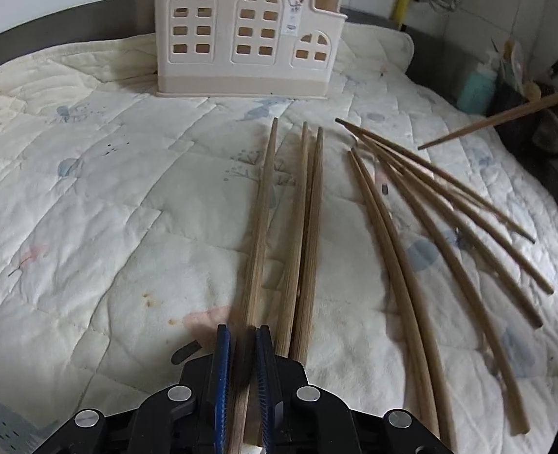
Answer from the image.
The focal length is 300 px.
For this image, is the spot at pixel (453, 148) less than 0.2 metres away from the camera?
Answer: no
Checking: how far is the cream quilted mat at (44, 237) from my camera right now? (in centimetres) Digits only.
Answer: 13.4
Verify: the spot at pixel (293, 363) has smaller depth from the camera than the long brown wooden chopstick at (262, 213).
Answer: yes
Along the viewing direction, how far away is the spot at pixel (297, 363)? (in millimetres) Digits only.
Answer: 88
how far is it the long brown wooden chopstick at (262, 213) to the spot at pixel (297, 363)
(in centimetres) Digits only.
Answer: 10.0
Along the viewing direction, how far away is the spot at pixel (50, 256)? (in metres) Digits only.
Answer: 0.127
